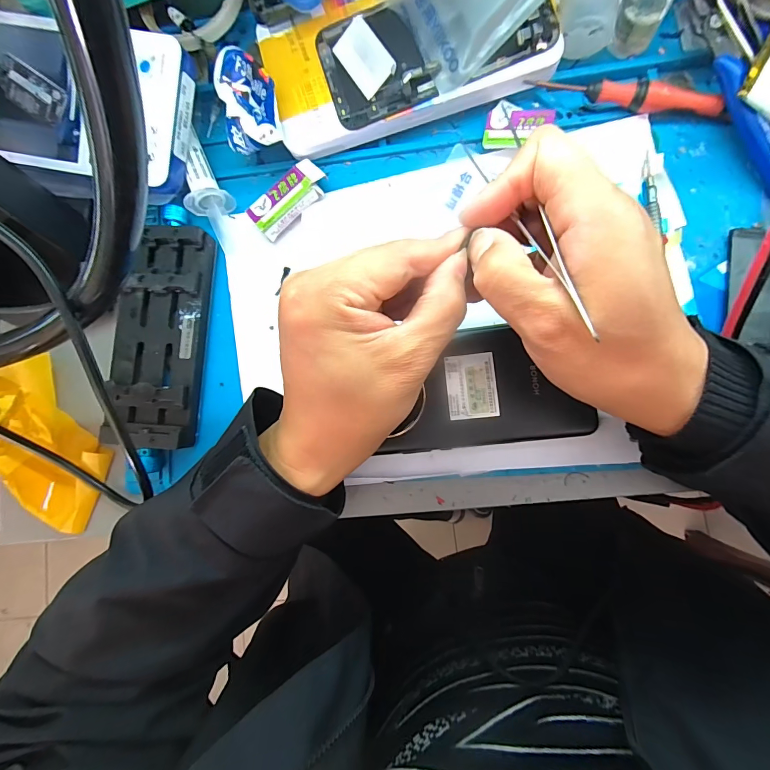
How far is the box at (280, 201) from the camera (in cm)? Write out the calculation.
Edge pixels: (257, 229), (320, 169)
True size ~ 6.1 cm
Size in the image = sqrt((320 - 257)**2 + (229 - 169)**2) = 87 px
Focal length ~ 380 px
Depth = focal length * true size / size in the image = 380 * 6.1 / 87 = 26.6 cm
